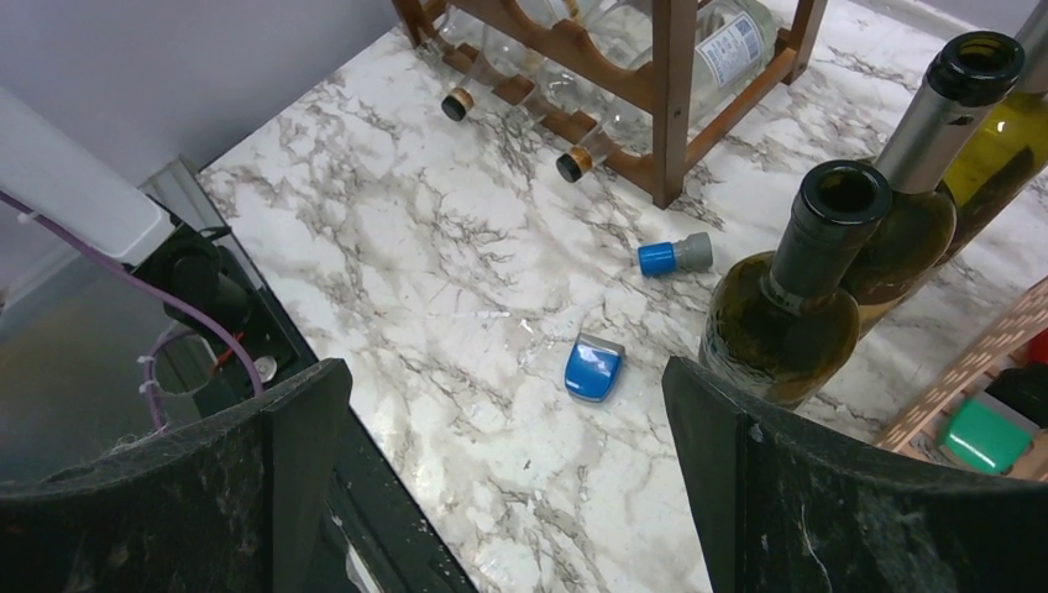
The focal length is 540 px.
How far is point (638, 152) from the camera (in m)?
0.531
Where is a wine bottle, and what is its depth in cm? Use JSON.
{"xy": [780, 336], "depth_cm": 25.4}
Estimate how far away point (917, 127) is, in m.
0.227
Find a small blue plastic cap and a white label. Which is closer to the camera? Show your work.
Small blue plastic cap: at (595, 361), depth: about 46.0 cm
White label: at (733, 48), depth: about 51.0 cm
Compare the depths: 46.0 < 51.0
Closer to the camera: small blue plastic cap
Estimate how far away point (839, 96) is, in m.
0.551
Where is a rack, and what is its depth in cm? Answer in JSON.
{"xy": [653, 85], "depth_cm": 40.8}
